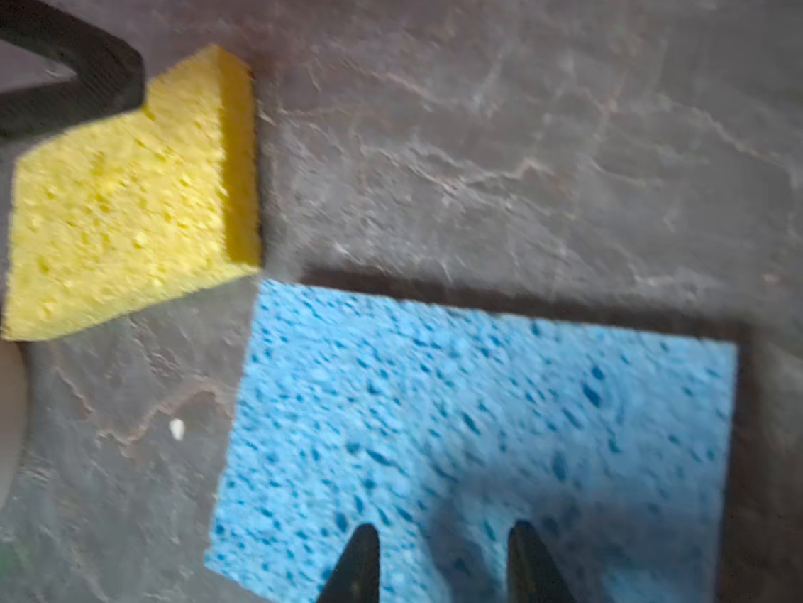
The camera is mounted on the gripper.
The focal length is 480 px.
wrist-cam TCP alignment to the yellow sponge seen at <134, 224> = 10cm left and 3cm up.
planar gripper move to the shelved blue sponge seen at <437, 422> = 0cm right and 1cm up.
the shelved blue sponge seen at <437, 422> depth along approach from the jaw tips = 2cm.
